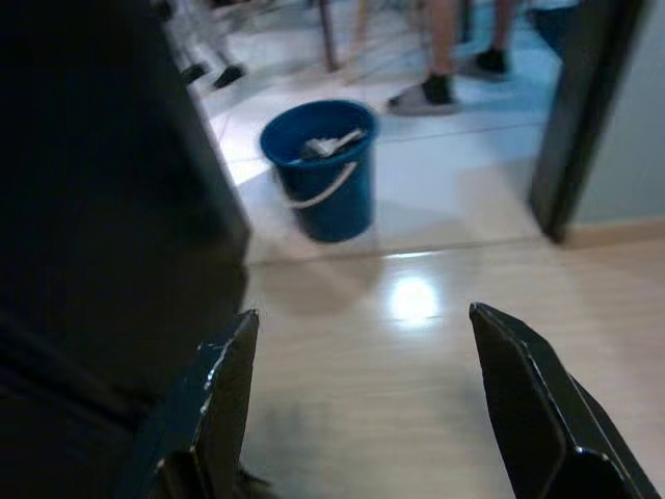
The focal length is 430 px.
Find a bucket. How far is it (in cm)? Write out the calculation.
Position in the image: (320, 167)
Endpoints: (282, 193), (374, 147)
Apparent span = sqrt((374 - 282)^2 + (193 - 147)^2) = 103 px
Physical span ≈ 24.1 cm
Depth = focal length * physical span / apparent span = 430 * 24.1 / 103 = 100.6 cm
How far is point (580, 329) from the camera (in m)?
0.856
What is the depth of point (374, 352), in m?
0.901
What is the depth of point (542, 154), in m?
1.011
